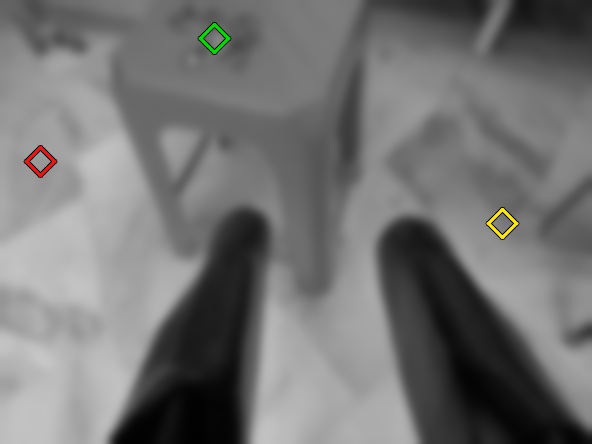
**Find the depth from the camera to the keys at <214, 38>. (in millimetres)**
410

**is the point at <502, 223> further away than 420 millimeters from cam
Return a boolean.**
True

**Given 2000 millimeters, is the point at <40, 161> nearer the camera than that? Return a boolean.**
True

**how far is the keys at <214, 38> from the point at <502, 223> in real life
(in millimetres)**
690

